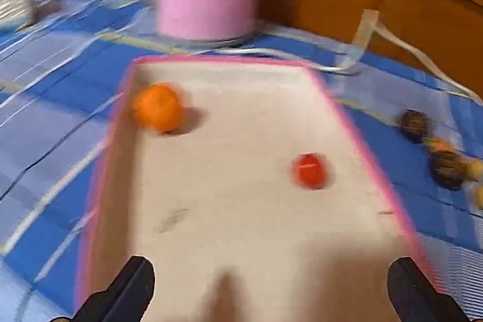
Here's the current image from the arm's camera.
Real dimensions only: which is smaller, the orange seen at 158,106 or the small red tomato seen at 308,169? The small red tomato.
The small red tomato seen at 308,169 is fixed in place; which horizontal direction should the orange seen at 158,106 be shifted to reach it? Right.
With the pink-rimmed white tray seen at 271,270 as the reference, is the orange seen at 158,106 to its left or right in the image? Left.
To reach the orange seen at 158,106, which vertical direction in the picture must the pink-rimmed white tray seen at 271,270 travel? Up.
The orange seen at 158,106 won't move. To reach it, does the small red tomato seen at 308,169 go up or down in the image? Up.
